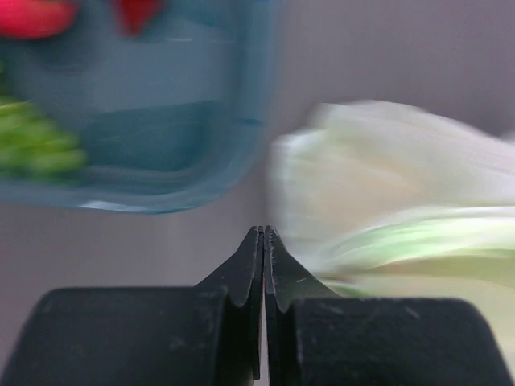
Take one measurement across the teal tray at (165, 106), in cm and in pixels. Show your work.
Physical span ≈ 21.2 cm
Edge pixels: (41, 106), (267, 106)
Apparent span = 267 − 41 = 226 px
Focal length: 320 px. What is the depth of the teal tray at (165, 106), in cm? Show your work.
Distance = focal length × physical span / apparent span = 320 × 21.2 / 226 = 30.0 cm
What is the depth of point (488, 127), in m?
0.348
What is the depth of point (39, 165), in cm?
26.7
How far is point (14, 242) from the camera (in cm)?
28.1
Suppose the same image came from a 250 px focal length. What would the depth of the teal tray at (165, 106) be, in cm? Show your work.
Distance = focal length × physical span / apparent span = 250 × 21.2 / 226 = 23.5 cm
